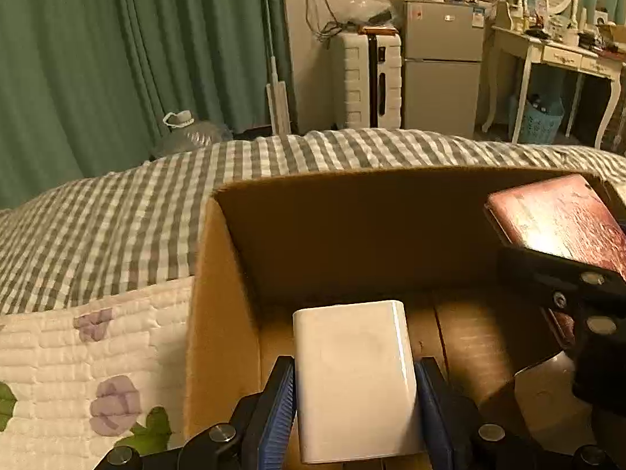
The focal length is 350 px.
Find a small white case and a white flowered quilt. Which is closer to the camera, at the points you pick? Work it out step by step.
Small white case: pixel (357, 403), depth ~ 10.1 cm
White flowered quilt: pixel (118, 380), depth ~ 20.1 cm
Comparison: 10.1 < 20.1
Closer: small white case
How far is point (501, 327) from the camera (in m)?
0.231
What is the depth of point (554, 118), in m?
1.582
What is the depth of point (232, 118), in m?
1.860
